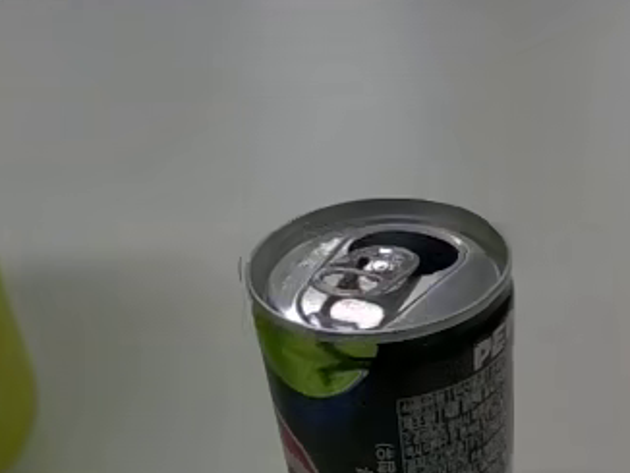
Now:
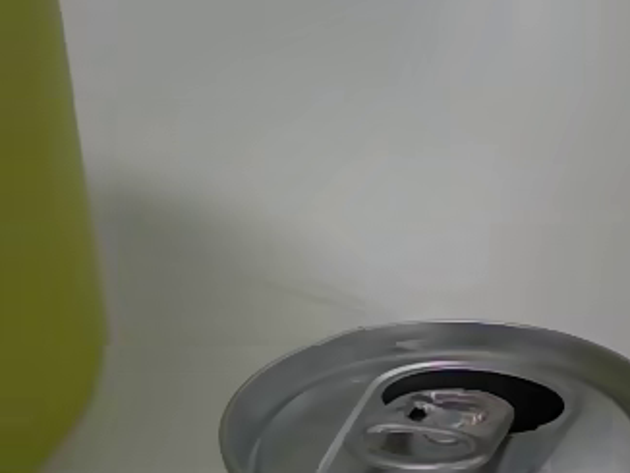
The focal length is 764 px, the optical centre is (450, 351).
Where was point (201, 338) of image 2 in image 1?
[122, 347]
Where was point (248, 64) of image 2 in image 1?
[93, 158]
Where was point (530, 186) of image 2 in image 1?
[386, 166]
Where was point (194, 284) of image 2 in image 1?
[99, 313]
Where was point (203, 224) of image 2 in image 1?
[93, 271]
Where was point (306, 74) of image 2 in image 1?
[151, 150]
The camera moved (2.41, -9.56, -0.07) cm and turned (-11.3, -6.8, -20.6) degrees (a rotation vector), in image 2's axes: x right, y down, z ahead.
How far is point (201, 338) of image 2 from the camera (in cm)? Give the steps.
In image 1: (122, 347)
Lens distortion: small
Without the rotation = (122, 347) rotated by (11.3, 6.8, 20.6) degrees = (262, 101)
Shift in y = 101 - 338 = -237 px
Pixels from centre = 101 - 351 = -250 px
Depth = (focal length · move down - pixels from centre · move ahead) / shift = (764 · (-9.56) - (-250) · (-0.07)) / (-237) = (-7303.84 - 17.5) / (-237) = -7321.34 / (-237) = 30.9 cm
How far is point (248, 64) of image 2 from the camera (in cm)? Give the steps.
In image 1: (93, 158)
Lens distortion: small
Without the rotation = (93, 158) rotated by (11.3, 6.8, 20.6) degrees = (291, -104)
Shift in y = -104 - 64 = -168 px
Pixels from centre = -104 - 351 = -455 px
Depth = (focal length · move down - pixels from centre · move ahead) / shift = (764 · (-9.56) - (-455) · (-0.07)) / (-168) = (-7303.84 - 31.85) / (-168) = -7335.69 / (-168) = 43.7 cm
